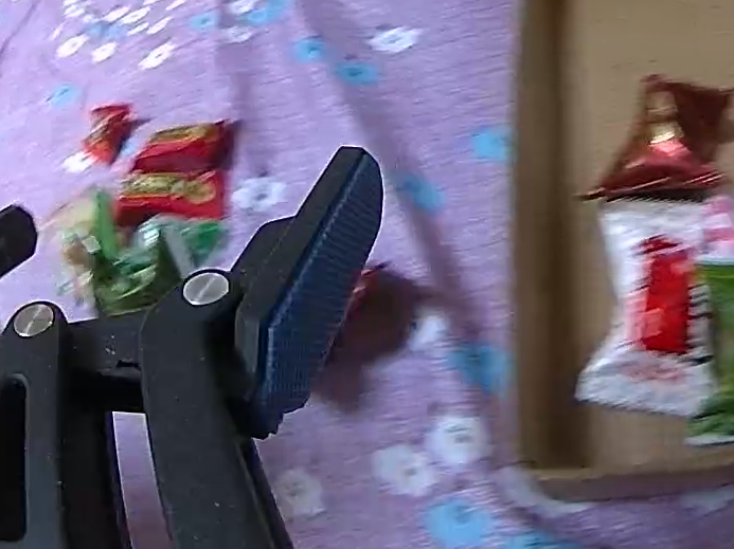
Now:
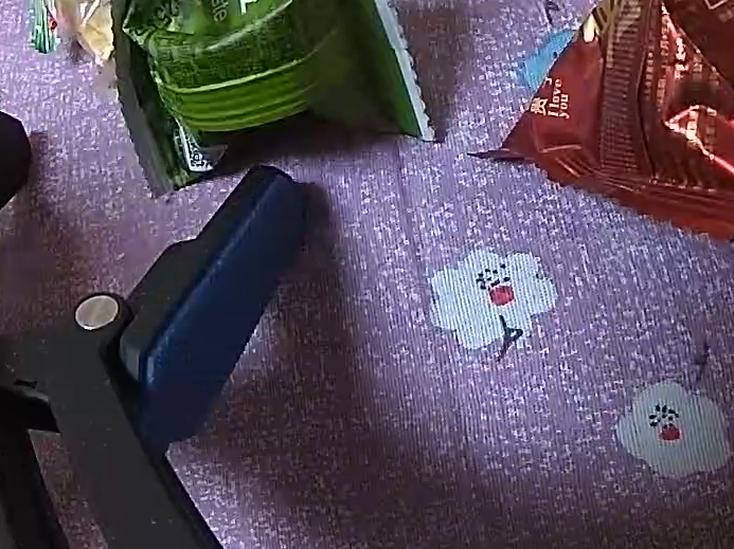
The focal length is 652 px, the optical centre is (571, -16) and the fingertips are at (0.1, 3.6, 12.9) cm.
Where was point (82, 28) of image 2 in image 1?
[81, 288]
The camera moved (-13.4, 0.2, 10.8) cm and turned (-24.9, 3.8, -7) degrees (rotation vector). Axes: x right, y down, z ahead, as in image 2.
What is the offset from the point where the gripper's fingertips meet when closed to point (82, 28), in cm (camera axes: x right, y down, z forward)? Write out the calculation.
Match in image 1: (81, 288)
Lens distortion: too large to triangulate
Depth by eye ≈ 12.3 cm
Right of the camera ≈ -11.7 cm
Down from the camera ≈ 1.0 cm
Offset = (right, down, depth) − fingertips = (-11.7, 1.0, 12.3) − (0.1, 3.6, 12.9) = (-11.8, -2.6, -0.6) cm
Is that point where the fingertips would close? no
